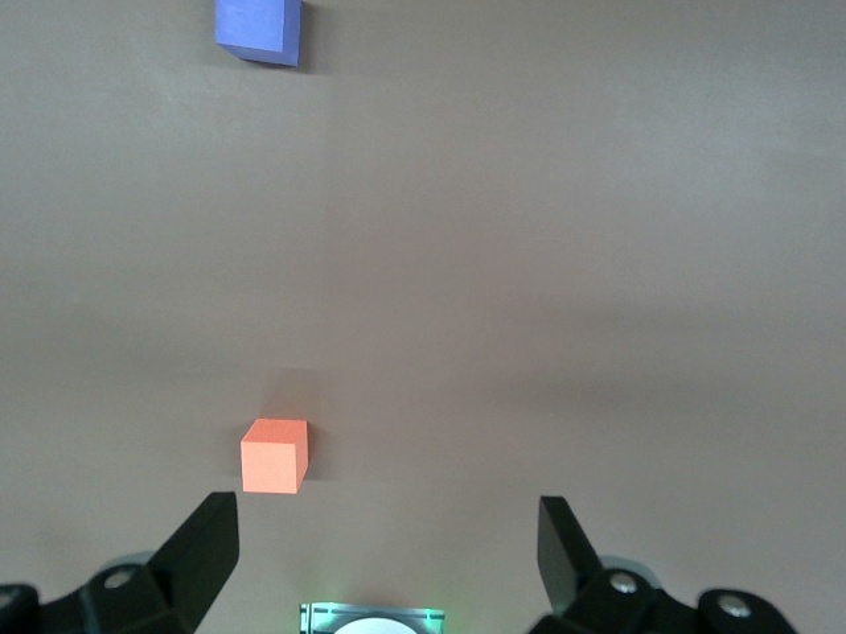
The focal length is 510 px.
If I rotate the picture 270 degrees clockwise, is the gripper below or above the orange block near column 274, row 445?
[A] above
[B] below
[A] above
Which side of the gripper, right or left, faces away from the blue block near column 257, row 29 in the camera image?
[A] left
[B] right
[B] right
